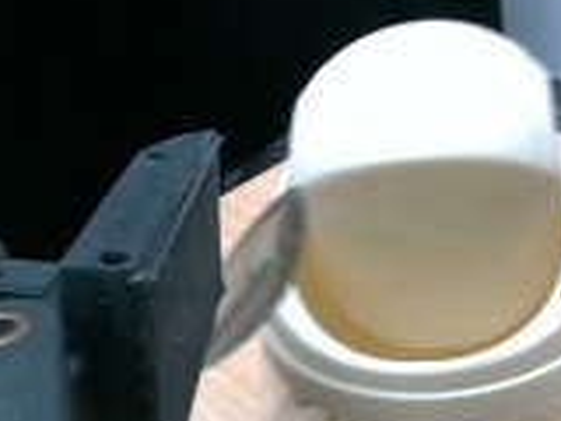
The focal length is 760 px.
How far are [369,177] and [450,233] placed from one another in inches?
1.32

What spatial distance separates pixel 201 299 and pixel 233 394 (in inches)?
14.85

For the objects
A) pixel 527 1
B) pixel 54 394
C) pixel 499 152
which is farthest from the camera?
pixel 527 1

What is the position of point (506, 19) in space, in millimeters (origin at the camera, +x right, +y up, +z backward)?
(576, 486, -1868)

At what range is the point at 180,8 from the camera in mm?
1478

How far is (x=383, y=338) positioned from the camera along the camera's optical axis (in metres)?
0.27

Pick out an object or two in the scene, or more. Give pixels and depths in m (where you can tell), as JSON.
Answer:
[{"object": "blurred spork", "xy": [254, 275]}, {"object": "container", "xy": [429, 208], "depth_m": 0.248}]

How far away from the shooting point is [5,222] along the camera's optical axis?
1.41 metres

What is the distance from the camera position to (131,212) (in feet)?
0.27

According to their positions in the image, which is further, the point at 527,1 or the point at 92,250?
the point at 527,1

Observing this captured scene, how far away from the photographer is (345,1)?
5.498ft

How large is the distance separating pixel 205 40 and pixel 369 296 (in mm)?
1322

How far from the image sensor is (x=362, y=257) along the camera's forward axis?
26.6cm

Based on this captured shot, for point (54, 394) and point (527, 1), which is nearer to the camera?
point (54, 394)

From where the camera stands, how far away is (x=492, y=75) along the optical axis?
244 mm

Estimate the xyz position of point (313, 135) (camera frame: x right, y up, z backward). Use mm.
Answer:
(12, 26, -259)

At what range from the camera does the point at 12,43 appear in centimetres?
132.8

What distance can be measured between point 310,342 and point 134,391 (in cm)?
17.4
